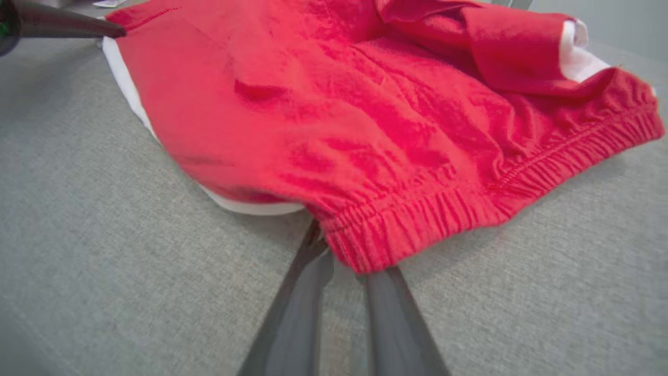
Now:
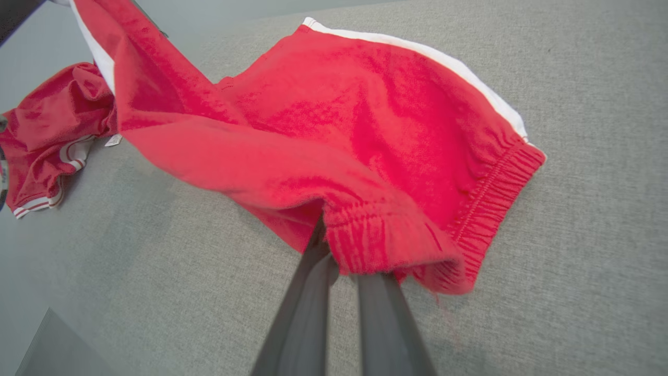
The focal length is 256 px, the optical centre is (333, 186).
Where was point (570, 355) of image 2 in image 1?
out of view
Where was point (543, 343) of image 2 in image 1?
out of view
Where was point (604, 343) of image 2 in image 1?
out of view
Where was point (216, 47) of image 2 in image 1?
out of view
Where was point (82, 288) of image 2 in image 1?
out of view
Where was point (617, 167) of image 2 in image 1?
out of view
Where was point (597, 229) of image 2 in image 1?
out of view
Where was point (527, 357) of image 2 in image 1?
out of view
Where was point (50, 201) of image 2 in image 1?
out of view
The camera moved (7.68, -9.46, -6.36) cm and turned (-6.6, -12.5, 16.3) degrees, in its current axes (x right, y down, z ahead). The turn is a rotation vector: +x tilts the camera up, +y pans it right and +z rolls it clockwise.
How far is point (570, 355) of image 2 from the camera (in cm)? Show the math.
Match in image 1: out of view, so can't triangulate
Depth by eye ~ 12.4 cm
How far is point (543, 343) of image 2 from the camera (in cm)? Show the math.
Match in image 1: out of view, so can't triangulate
Depth by eye ~ 13.0 cm
